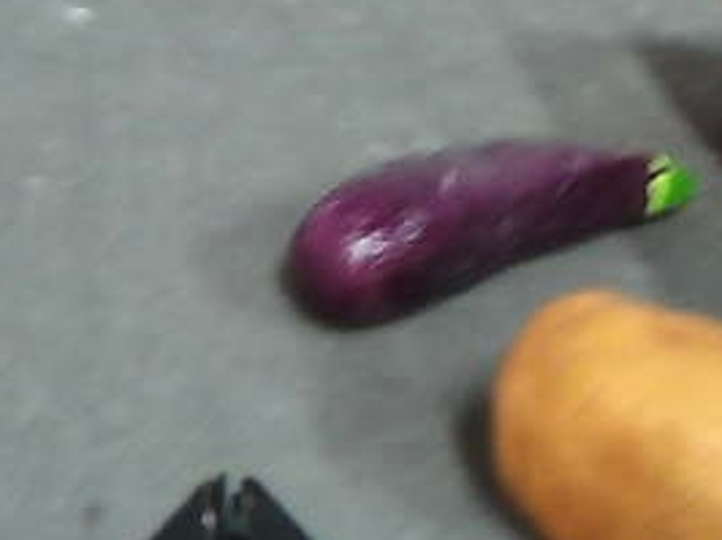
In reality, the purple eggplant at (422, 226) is 3.7 centimetres wide.
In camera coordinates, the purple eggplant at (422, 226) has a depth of 33.6 centimetres.
